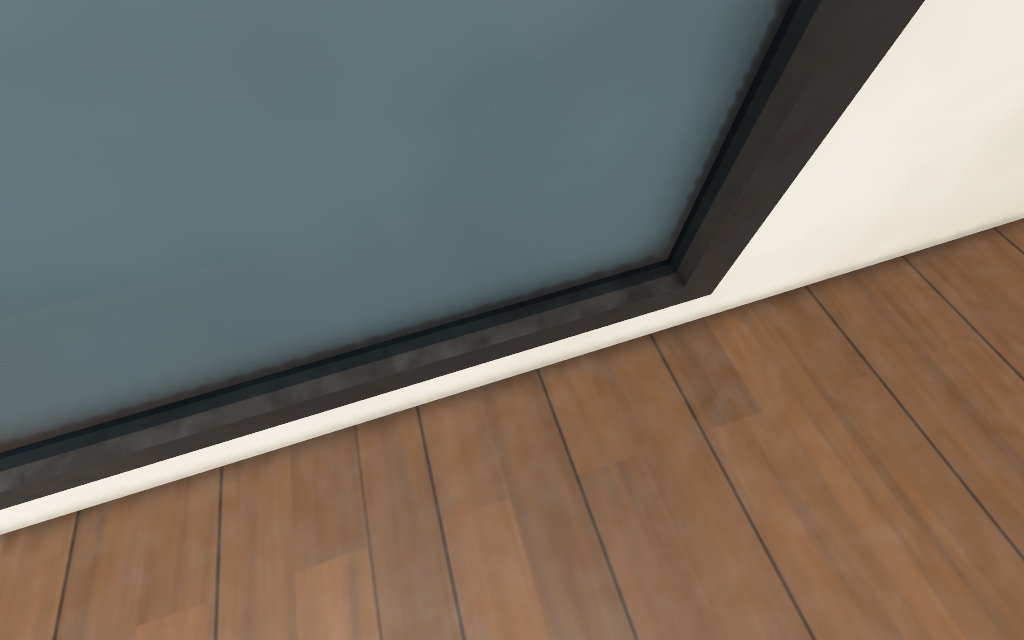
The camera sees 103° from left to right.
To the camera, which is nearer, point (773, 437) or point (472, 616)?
point (472, 616)

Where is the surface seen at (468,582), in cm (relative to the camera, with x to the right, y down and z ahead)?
(-5.6, 34.0, 52.8)

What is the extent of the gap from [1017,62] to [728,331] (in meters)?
0.414

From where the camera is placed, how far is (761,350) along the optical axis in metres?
0.664

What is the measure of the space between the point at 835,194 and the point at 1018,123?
0.707 feet

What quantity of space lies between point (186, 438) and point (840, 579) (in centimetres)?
76.8

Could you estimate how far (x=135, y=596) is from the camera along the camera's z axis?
536 millimetres

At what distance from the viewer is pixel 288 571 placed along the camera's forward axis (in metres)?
0.542

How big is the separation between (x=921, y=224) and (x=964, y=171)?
132 millimetres

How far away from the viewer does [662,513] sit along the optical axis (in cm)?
55.7

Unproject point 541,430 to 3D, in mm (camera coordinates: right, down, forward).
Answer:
(45, 167, 617)

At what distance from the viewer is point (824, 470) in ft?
1.884

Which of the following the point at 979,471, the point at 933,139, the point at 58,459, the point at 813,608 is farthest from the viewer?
the point at 979,471

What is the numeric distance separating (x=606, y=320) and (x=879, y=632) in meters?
0.500

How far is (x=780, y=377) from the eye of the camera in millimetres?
641

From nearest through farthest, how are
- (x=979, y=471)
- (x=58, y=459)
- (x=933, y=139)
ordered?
(x=58, y=459) < (x=933, y=139) < (x=979, y=471)

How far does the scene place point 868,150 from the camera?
42.1cm

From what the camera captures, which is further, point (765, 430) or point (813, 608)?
point (765, 430)

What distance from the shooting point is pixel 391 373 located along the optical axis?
41.3 cm

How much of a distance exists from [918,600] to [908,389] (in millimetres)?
289

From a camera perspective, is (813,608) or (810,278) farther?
(810,278)

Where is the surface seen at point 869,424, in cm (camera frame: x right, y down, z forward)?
(52.8, 15.4, 60.2)

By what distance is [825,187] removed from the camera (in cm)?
45.7
